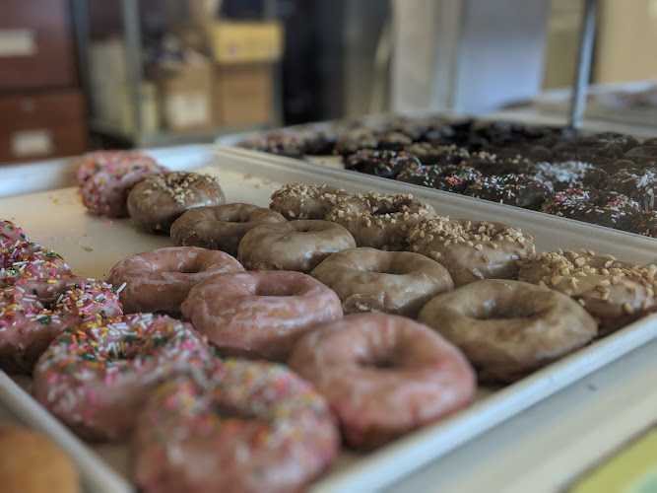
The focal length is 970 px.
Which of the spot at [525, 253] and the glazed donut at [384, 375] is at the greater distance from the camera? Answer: spot at [525, 253]
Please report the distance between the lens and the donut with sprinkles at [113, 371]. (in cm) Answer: 50.0
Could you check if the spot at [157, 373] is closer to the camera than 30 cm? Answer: no
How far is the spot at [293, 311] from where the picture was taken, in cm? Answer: 54.9
